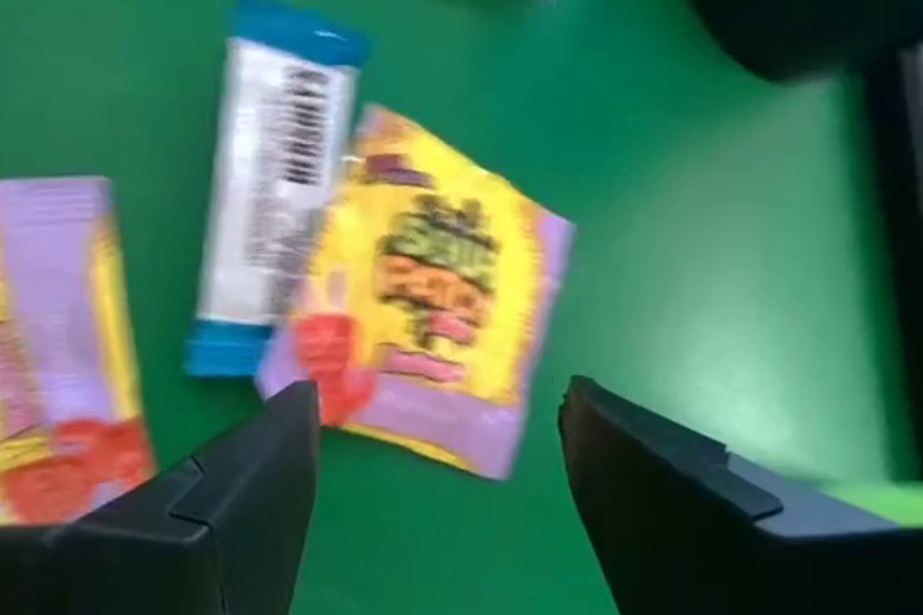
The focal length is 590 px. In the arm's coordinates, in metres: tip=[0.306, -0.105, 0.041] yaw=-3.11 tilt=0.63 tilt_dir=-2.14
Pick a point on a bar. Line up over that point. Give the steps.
Bar: at (274, 183)
Spot straight below the gripper: (376, 400)
Offset right in the picture ≈ -0.026 m
Offset up in the picture ≈ 0.052 m
Picture right, in the arm's axes = (cos(yaw), sin(yaw)) = (cos(-3.11), sin(-3.11)) = (-1.000, -0.032)
Picture up, in the arm's axes = (-sin(yaw), cos(yaw)) = (0.032, -1.000)
Move = offset right * picture right + offset up * picture up = -0.026 * (-1.000, -0.032) + 0.052 * (0.032, -1.000) = (0.028, -0.051) m
New position = tip + move = (0.306, -0.105) + (0.028, -0.051) = (0.334, -0.156) m
Length of the move = sqrt(0.028^2 + (-0.051)^2) = 0.058 m
Lined up already (within 0.02 m)? 0.058 >= 0.02, so no
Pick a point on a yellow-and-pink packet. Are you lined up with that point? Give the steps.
Yellow-and-pink packet: at (428, 316)
Spot straight below the gripper: (376, 400)
Offset right in the picture ≈ 0.014 m
Offset up in the picture ≈ 0.022 m
Picture right, in the arm's axes = (cos(yaw), sin(yaw)) = (cos(-3.11), sin(-3.11)) = (-1.000, -0.032)
Picture up, in the arm's axes = (-sin(yaw), cos(yaw)) = (0.032, -1.000)
Move = offset right * picture right + offset up * picture up = 0.014 * (-1.000, -0.032) + 0.022 * (0.032, -1.000) = (-0.013, -0.022) m
New position = tip + move = (0.306, -0.105) + (-0.013, -0.022) = (0.293, -0.127) m
Length of the move = sqrt((-0.013)^2 + (-0.022)^2) = 0.026 m
Lined up (within 0.02 m)? 0.026 >= 0.02, so no
